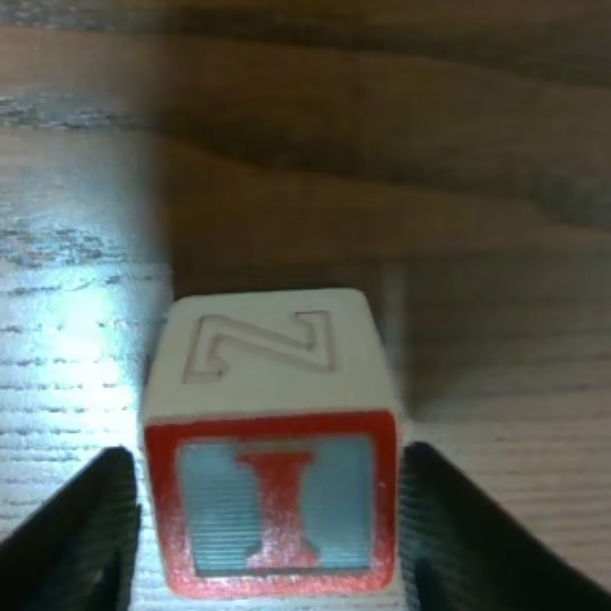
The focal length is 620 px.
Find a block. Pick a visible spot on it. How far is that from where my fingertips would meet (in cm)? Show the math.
Where the fingertips would meet: pixel (257, 493), depth: about 9.5 cm
Block: pixel (271, 400), depth: about 7.3 cm
Forward = object depth - fingertip depth = 7.3 - 9.5 = -2.2 cm
Right of the fingertips: about 0.2 cm
Down from the fingertips: about -1.9 cm
Distance = sqrt(forward^2 + right^2 + down^2) = sqrt((-2.2)^2 + 0.2^2 + (-1.9)^2) = 2.9 cm
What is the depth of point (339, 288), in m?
0.10
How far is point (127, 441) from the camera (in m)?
0.11
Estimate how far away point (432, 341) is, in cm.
10.0
